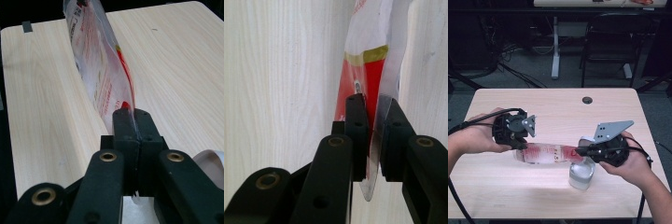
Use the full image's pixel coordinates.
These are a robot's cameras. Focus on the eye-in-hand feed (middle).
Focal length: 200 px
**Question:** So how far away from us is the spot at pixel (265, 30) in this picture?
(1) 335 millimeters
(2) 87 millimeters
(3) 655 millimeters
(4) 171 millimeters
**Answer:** (1) 335 millimeters

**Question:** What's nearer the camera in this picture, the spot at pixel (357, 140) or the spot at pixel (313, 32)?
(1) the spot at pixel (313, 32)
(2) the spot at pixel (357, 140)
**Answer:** (2) the spot at pixel (357, 140)

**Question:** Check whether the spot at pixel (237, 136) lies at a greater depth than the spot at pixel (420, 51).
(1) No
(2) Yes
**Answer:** (2) Yes

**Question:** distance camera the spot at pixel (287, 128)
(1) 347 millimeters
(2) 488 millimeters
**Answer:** (1) 347 millimeters

